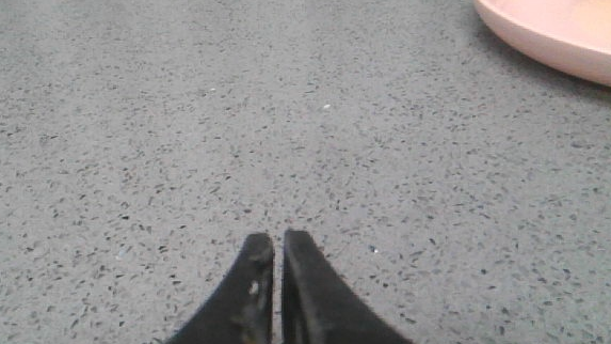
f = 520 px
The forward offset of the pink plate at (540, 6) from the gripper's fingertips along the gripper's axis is 23.9 centimeters.
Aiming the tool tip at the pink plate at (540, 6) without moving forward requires 16.9 centimeters to the right and 3.7 centimeters up.
